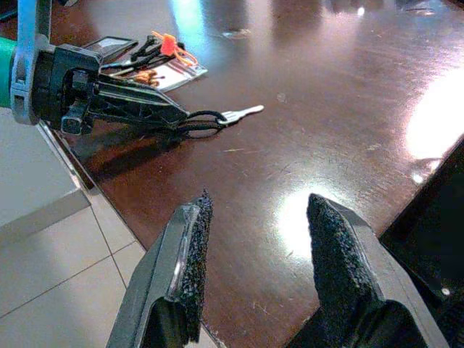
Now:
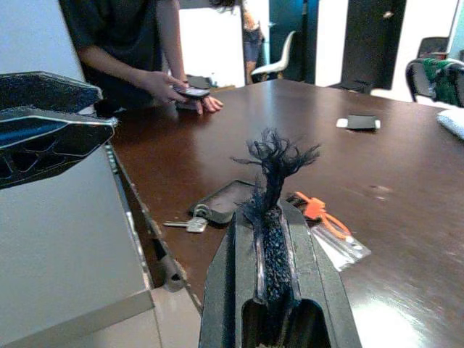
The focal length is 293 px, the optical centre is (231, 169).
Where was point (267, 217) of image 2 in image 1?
on the gripper
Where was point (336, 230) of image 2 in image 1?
[185, 60]
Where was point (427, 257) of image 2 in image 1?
[252, 69]
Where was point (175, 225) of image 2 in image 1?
hidden
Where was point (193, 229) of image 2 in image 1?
hidden
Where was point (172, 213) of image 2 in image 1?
hidden
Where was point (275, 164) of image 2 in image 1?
moved
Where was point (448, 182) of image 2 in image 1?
[297, 21]
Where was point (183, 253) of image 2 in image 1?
hidden
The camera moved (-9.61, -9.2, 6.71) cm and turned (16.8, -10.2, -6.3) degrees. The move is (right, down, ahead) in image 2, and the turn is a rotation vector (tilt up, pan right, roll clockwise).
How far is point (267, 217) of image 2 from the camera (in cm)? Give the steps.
Match in image 1: it moves with the camera, so can't triangulate
Depth by eye: about 9.2 cm
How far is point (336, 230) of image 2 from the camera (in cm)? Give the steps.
Match in image 1: (185, 60)
Lens distortion: small
Without the rotation = (185, 60) rotated by (-16.8, 10.2, 6.3) degrees = (246, 150)
Disparity in x = 246 - 336 = -90 px
Pixels from centre = 246 - 231 = 15 px
Depth = (focal length * move right - pixels from centre * move ahead) / disparity = (293 * (-9.61) - 15 * 6.71) / (-90) = (-2815.73 - 100.65) / (-90) = -2916.38 / (-90) = 32.4 cm
